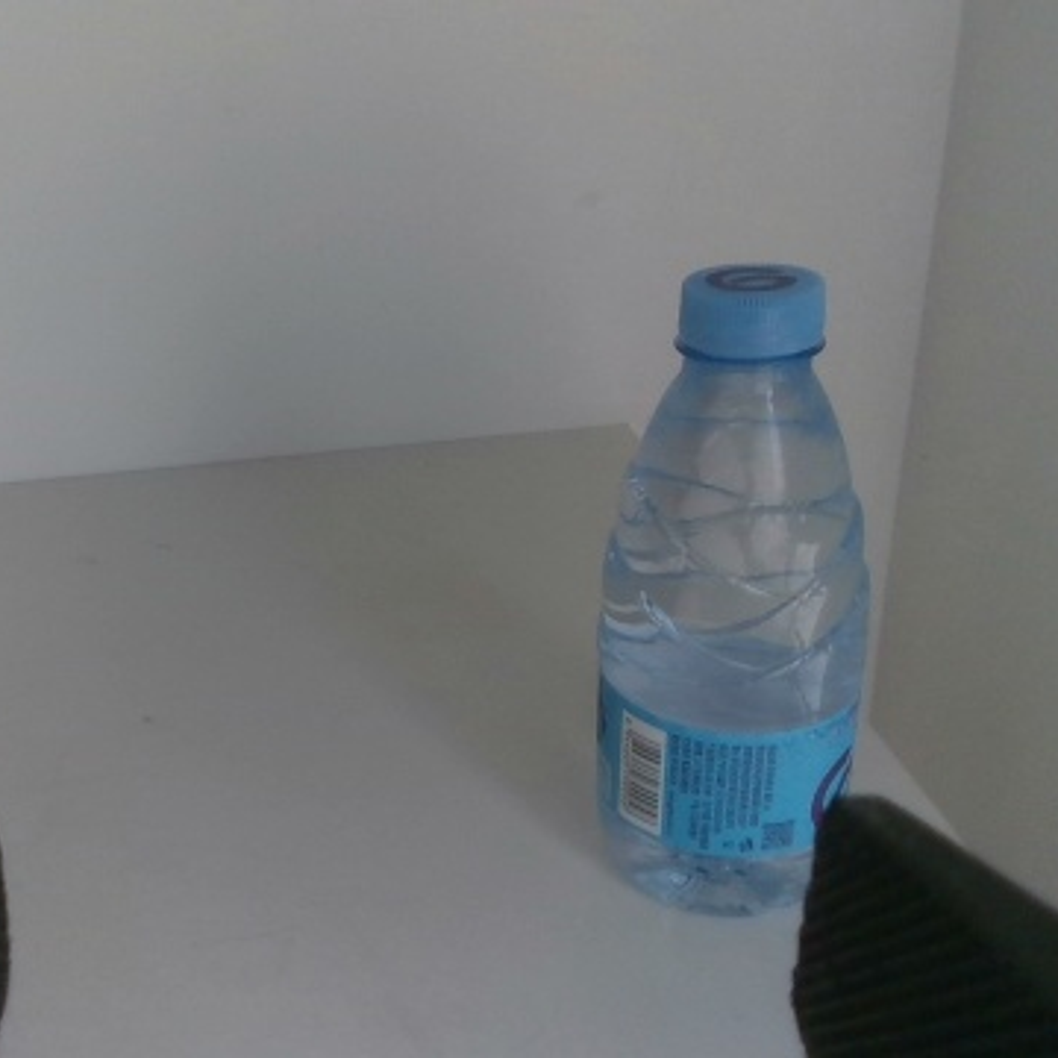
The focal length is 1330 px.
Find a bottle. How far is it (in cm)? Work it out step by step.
Location: (733, 618)
Edge pixels: (734, 265), (734, 912)
Apparent span = 912 - 265 = 647 px
Real span: about 16.3 cm
Distance from the camera = focal length * real span / apparent span = 1330 * 16.3 / 647 = 33.5 cm
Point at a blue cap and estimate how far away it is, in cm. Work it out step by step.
Location: (753, 312)
Edge pixels: (680, 312), (824, 312)
Apparent span = 824 - 680 = 144 px
Real span: about 3.1 cm
Distance from the camera = focal length * real span / apparent span = 1330 * 3.1 / 144 = 28.6 cm
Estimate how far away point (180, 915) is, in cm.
35.7
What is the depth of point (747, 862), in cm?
33.4
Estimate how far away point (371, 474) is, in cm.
62.9
